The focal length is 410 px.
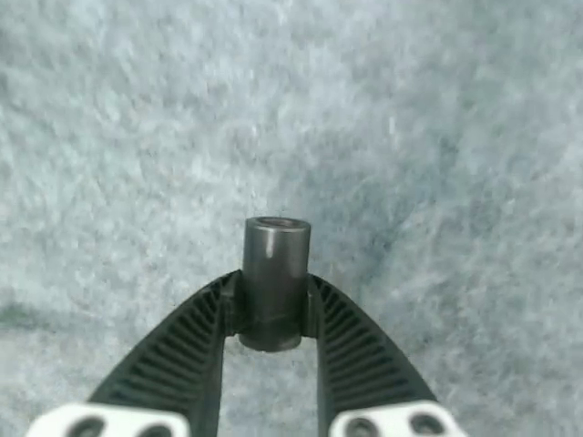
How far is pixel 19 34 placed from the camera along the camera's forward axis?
135 mm

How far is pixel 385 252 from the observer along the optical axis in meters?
0.146

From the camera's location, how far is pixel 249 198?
0.143 m

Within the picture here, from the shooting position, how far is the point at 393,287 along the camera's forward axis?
0.481 ft

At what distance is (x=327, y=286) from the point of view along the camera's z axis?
0.119m

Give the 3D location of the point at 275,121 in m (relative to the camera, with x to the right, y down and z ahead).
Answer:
(-0.009, -0.034, 0.141)

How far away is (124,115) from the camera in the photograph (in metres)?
0.139

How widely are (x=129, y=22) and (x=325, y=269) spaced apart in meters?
0.107

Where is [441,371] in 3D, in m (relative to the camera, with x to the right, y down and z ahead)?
(0.051, 0.056, 0.150)

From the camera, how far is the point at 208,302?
0.110 metres

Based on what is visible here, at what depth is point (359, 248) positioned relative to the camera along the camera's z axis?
0.146 meters

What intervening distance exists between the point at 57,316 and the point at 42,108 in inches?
2.80

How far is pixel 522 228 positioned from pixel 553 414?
2.82 inches

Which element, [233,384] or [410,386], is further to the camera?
[233,384]

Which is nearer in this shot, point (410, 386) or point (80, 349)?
point (410, 386)

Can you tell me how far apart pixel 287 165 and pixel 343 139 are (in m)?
0.022

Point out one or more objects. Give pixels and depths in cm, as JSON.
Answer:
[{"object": "sleeve", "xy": [275, 256], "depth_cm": 11.0}]

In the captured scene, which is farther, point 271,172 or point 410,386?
point 271,172
